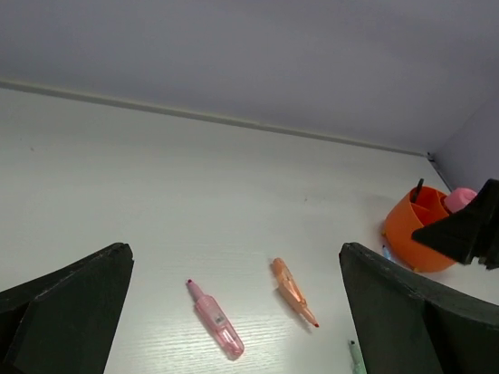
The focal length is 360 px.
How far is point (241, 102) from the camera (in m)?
0.729
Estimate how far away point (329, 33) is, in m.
0.648
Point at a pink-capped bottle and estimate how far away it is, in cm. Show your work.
Location: (459, 199)
Endpoints: (447, 209), (470, 189)
Apparent size = √((470 − 447)² + (209 − 189)²) = 30 px
Physical size ≈ 4.8 cm
Depth = focal length × physical size / apparent size = 360 × 4.8 / 30 = 57.6 cm
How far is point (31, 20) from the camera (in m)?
0.530
